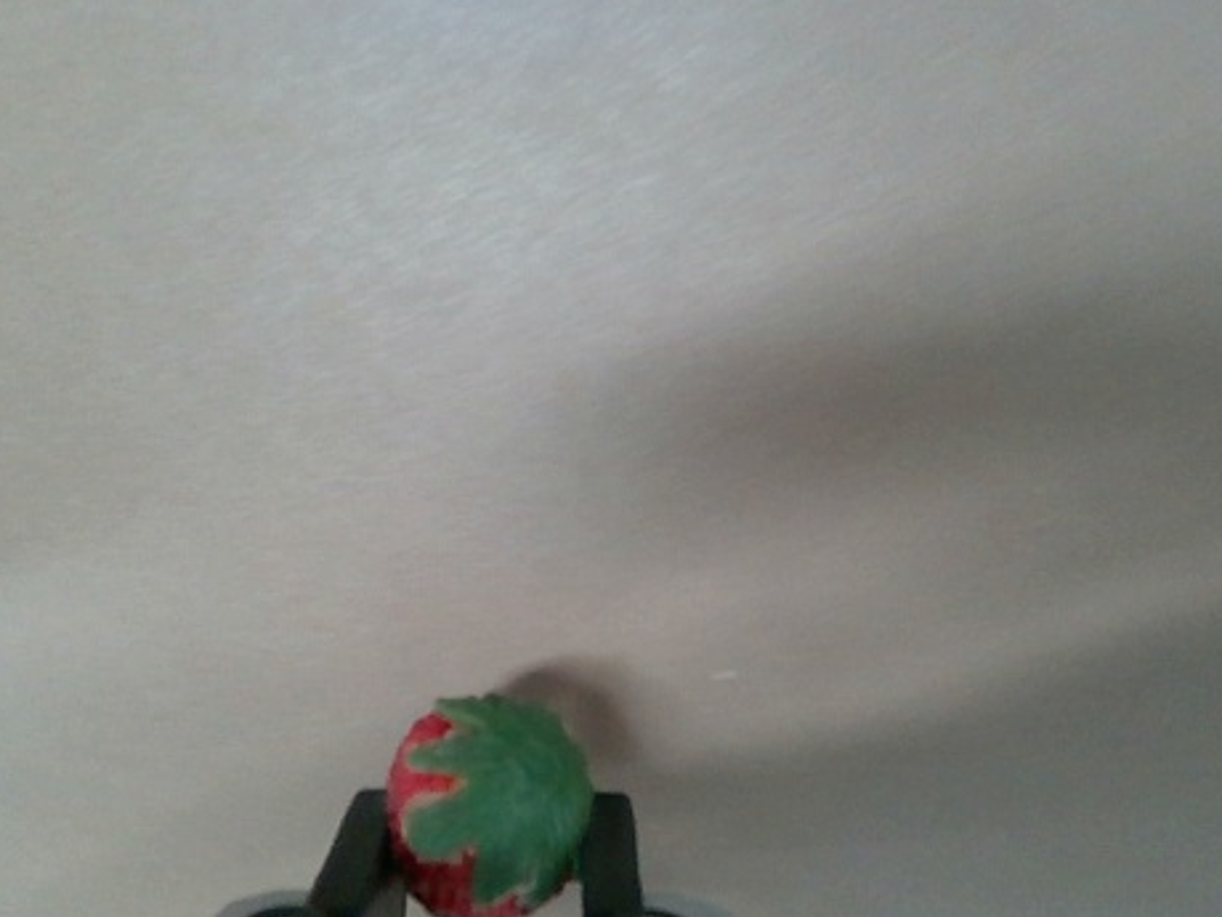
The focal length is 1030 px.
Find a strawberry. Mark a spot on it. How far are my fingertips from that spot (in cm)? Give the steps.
Where the fingertips would meet: pixel (496, 854), depth ≈ 16.4 cm
Strawberry: pixel (490, 793), depth ≈ 13.3 cm
Forward = object depth − fingertip depth = 13.3 − 16.4 = -3.1 cm
Right of the fingertips ≈ 0.1 cm
Down from the fingertips ≈ -1.9 cm
Total distance = √(forward² + right² + down²) = √((-3.1)² + 0.1² + (-1.9)²) = 3.6 cm
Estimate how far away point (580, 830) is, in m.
0.14
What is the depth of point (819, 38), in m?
0.14
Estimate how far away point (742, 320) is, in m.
0.15
